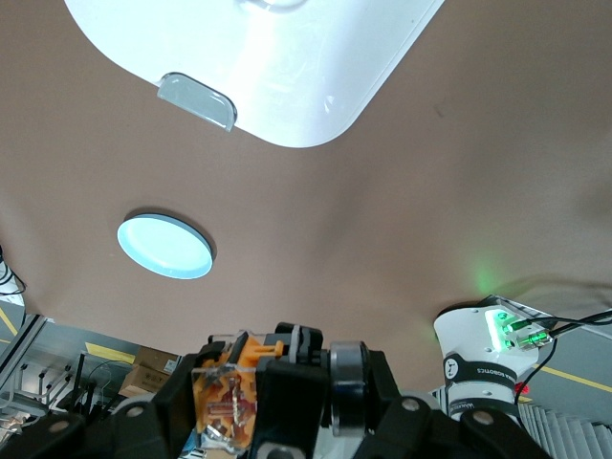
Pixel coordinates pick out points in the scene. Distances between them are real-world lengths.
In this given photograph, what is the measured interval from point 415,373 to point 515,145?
30.20 inches

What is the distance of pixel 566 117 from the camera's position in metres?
0.430

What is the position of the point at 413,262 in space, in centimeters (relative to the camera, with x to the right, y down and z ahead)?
(19.2, 5.7, 67.4)

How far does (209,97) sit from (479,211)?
1.421 feet

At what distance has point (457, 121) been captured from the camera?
455 mm

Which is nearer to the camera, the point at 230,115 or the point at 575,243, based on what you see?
the point at 230,115

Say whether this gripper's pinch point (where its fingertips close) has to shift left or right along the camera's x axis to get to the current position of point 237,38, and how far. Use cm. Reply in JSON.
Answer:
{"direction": "left", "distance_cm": 4.1}

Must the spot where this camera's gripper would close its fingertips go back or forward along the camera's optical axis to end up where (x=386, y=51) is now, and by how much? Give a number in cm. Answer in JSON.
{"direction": "forward", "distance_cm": 9.7}

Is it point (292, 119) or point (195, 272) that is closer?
point (292, 119)

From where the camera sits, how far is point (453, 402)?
693mm

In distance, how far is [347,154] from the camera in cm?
51.5

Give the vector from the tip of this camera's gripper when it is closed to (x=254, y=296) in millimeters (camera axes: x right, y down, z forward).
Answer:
(-111, 91, 682)

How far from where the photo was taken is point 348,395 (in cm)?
13.0

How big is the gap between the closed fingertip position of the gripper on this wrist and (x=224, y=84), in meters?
0.229

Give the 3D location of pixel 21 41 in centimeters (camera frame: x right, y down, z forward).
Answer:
(-35.7, -23.6, 45.8)

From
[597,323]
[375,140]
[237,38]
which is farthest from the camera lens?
[597,323]

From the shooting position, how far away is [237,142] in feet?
1.725

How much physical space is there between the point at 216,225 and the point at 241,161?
0.166 m

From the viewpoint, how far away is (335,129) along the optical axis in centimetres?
31.4

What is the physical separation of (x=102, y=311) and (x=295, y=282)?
612 mm

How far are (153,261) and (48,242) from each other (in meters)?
0.240

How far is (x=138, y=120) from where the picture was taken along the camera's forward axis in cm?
52.1

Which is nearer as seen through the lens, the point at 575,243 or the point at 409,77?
the point at 409,77

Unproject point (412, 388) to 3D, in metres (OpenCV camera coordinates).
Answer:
(0.321, 0.484, 1.130)

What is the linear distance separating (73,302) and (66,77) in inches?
29.17

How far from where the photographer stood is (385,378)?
0.130 metres

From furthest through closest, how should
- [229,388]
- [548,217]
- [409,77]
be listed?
[548,217]
[409,77]
[229,388]
